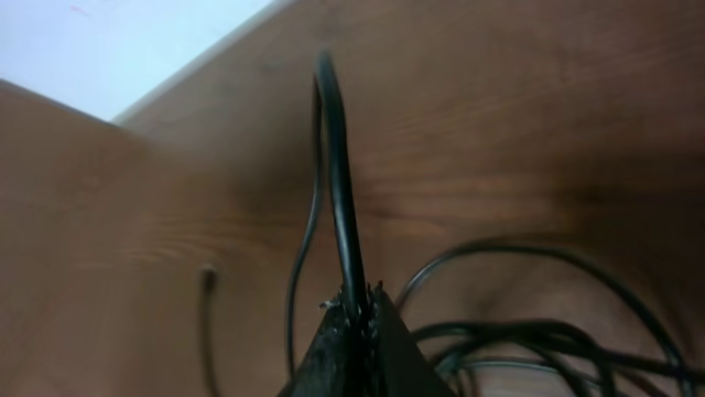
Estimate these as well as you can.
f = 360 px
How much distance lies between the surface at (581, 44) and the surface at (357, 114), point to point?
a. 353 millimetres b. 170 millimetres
b. 170 millimetres
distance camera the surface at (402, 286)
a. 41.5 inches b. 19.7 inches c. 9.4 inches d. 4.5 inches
c. 9.4 inches
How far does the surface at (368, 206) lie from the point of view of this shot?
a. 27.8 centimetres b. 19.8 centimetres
a. 27.8 centimetres
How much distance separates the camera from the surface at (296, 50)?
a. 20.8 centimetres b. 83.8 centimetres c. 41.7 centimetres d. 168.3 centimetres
c. 41.7 centimetres
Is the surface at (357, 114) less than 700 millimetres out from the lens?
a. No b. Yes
b. Yes
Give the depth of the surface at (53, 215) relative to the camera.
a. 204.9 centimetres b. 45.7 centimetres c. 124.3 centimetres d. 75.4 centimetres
d. 75.4 centimetres
